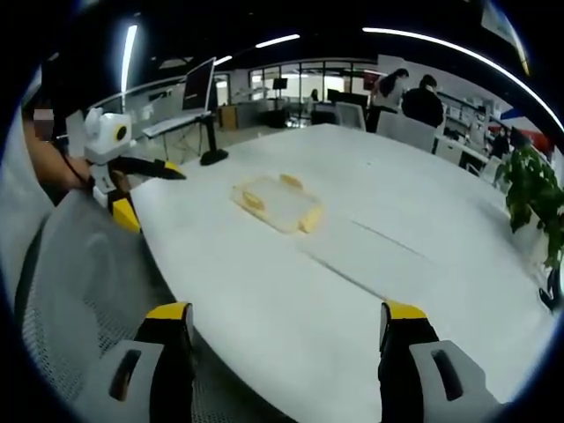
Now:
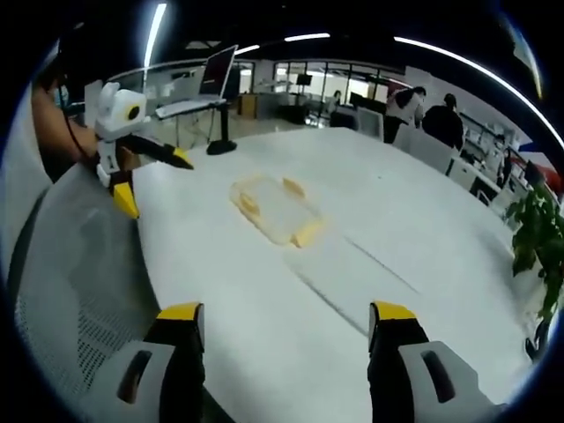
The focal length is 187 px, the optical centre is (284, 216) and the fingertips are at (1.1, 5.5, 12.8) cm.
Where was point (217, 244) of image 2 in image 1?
[227, 241]
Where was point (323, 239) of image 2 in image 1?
[328, 222]
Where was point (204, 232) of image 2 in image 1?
[213, 232]
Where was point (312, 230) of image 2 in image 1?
[316, 216]
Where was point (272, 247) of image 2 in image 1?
[281, 236]
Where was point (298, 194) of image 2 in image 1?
[296, 187]
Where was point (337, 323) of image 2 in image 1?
[355, 294]
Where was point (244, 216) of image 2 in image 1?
[248, 213]
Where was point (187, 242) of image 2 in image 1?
[197, 244]
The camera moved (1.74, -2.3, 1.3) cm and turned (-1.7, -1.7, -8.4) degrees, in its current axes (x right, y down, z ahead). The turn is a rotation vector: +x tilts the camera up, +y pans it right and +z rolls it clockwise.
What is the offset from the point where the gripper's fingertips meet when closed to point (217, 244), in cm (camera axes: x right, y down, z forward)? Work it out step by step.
Match in image 1: (227, 241)
Lens distortion: small
Corrected for the turn = (227, 241) rotated by (1.7, 1.7, 8.4) degrees = (231, 227)
Parallax in y = 227 - 244 = -17 px
Pixels from centre = 227 - 216 = 11 px
Depth = (focal length * move down - pixels from centre * move ahead) / parallax = (187 * (-2.3) - 11 * 1.3) / (-17) = (-430.1 - 14.3) / (-17) = -444.4 / (-17) = 26.1 cm
Right of the camera ≈ -9.9 cm
Down from the camera ≈ 4.1 cm
From the fingertips = (right, down, depth) - fingertips = (-9.9, 4.1, 26.1) - (1.1, 5.5, 12.8) = (-11.0, -1.4, 13.3) cm
Between the fingers? no
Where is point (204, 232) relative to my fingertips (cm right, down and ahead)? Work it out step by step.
Match in image 1: (213, 232)
Lens distortion: small
Corrected for the turn = (213, 232) rotated by (1.7, 1.7, 8.4) degrees = (218, 216)
Parallax in y = 216 - 232 = -16 px
Pixels from centre = 216 - 216 = 0 px
Depth = (focal length * move down - pixels from centre * move ahead) / parallax = (187 * (-2.3) - 0 * 1.3) / (-16) = (-430.1 - 0) / (-16) = -430.1 / (-16) = 26.9 cm
Right of the camera ≈ -12.3 cm
Down from the camera ≈ 2.4 cm
From the fingertips = (right, down, depth) - fingertips = (-12.3, 2.4, 26.9) - (1.1, 5.5, 12.8) = (-13.4, -3.1, 14.1) cm
Between the fingers? no
